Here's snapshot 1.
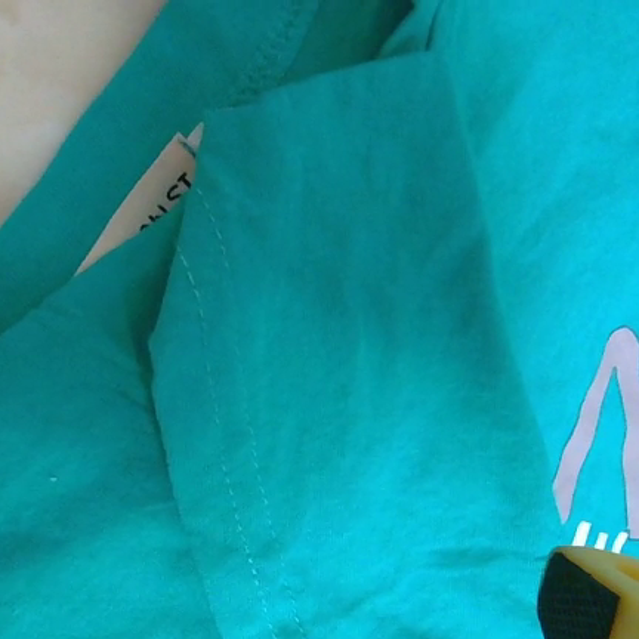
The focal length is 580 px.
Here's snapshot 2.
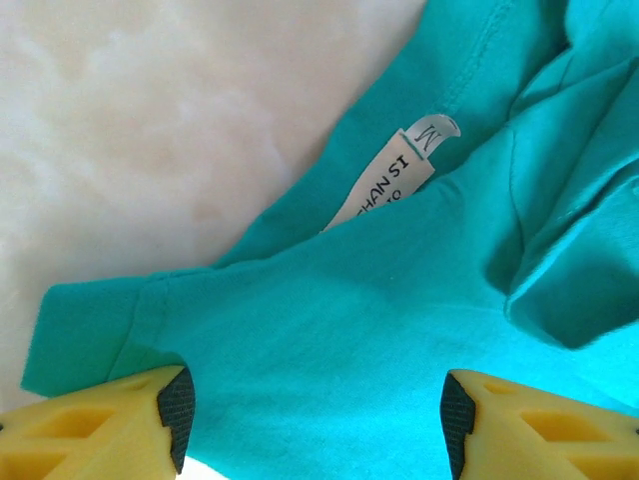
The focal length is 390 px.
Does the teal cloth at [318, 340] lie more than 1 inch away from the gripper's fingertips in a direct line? No
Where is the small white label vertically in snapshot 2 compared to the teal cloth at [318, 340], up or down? up
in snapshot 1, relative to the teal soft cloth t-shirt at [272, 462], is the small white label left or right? left
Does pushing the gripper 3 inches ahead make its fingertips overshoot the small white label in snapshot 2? Yes
